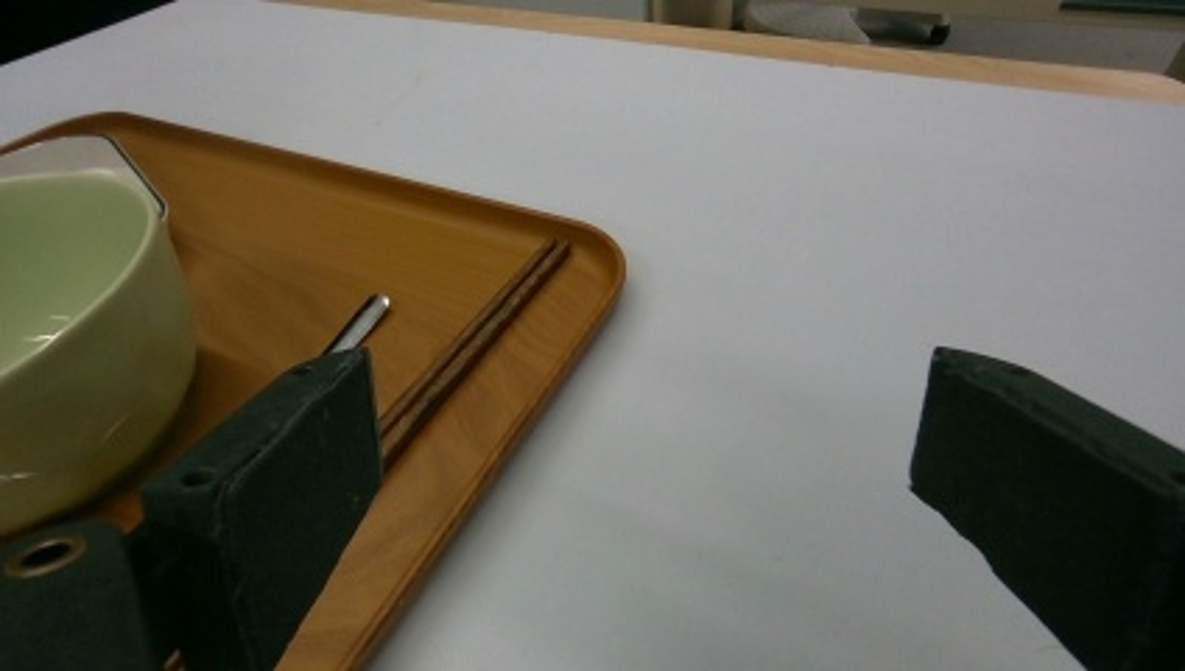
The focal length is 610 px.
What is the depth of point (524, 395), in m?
0.200
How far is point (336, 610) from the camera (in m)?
0.155
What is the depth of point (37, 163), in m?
0.326
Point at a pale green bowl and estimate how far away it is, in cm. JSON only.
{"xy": [96, 311], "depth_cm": 14.8}
